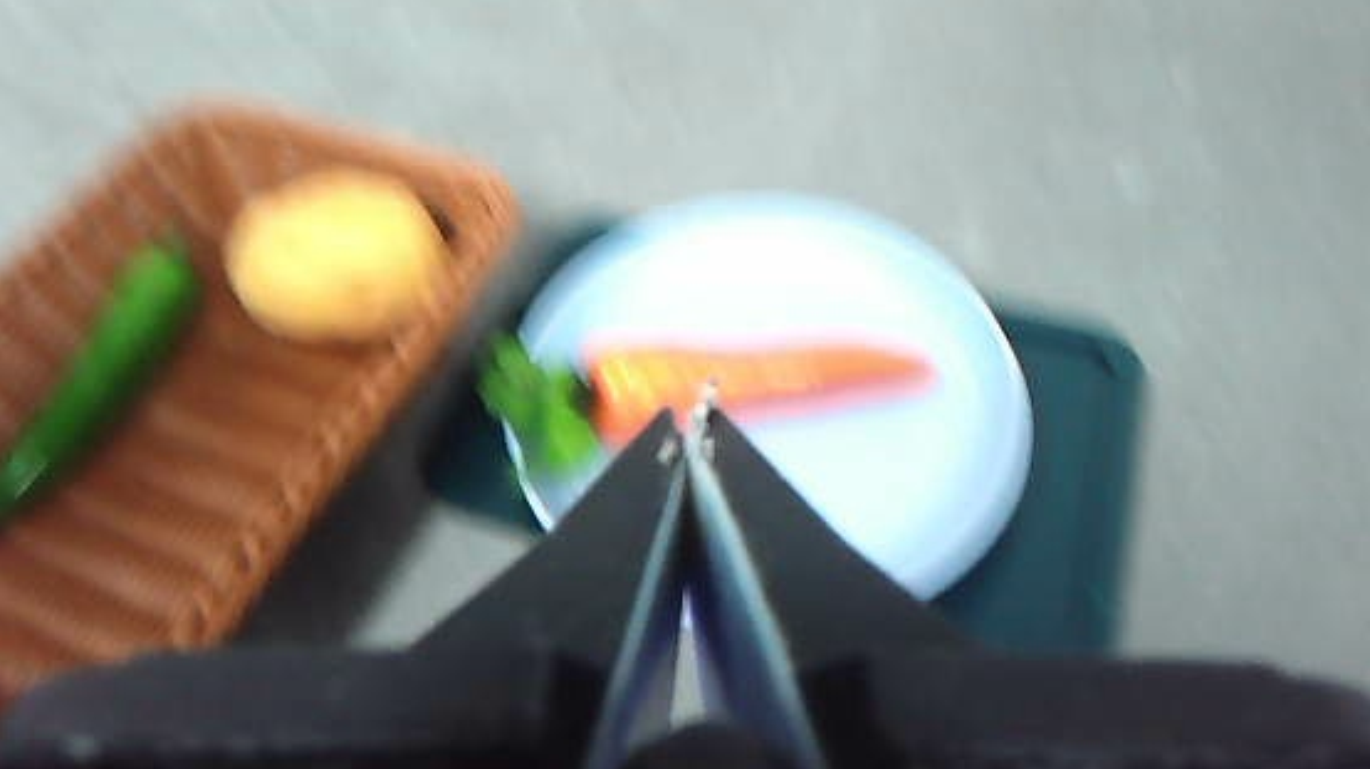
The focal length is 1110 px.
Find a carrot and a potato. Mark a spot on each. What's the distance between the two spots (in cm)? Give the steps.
Carrot: pixel (636, 384), depth ≈ 41.8 cm
Potato: pixel (335, 255), depth ≈ 44.7 cm
Gap in the image plane ≈ 13.1 cm
Depth gap = 44.7 - 41.8 = 2.9 cm
Total distance = √(gap in the image plane² + depth gap²) = √(13.1² + 2.9²) = 13.4 cm
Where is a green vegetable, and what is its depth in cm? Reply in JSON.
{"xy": [154, 297], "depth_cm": 46.9}
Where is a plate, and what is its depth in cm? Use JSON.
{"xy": [911, 473], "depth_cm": 42.5}
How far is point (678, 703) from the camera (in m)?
0.265
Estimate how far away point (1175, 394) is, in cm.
45.0
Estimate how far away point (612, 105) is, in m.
0.611
